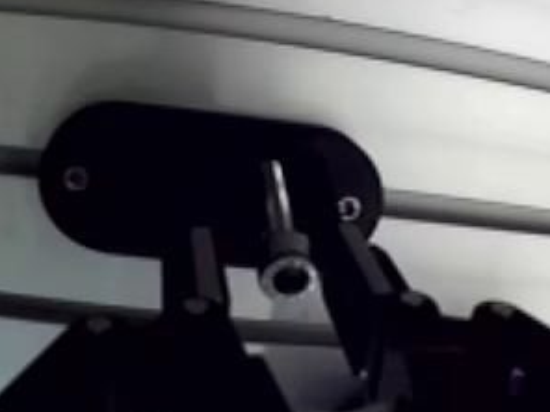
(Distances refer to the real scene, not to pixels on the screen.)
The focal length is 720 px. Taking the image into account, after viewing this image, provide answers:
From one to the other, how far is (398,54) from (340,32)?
0.067 ft

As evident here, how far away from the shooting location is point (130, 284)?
0.225 meters

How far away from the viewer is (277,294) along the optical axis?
0.174 metres

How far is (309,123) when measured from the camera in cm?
21.7

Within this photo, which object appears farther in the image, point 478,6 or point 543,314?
point 543,314

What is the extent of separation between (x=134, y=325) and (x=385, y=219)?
4.67 inches

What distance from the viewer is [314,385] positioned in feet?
0.823

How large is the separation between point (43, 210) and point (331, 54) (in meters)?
0.100

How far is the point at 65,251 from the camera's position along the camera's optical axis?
21.8cm

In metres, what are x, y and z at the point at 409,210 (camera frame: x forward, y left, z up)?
(0.238, -0.046, -0.002)

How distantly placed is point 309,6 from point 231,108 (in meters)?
0.039

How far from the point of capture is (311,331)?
247mm

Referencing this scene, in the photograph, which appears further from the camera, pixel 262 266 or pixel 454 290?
pixel 454 290

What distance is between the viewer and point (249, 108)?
213 mm

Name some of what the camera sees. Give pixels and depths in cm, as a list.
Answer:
- black oval holder [145,175]: 20.1 cm

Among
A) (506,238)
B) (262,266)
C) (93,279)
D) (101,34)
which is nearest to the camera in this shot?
(262,266)

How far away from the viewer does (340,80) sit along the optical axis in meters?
0.215

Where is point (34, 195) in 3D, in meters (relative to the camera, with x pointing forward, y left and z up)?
(0.210, 0.073, 0.003)
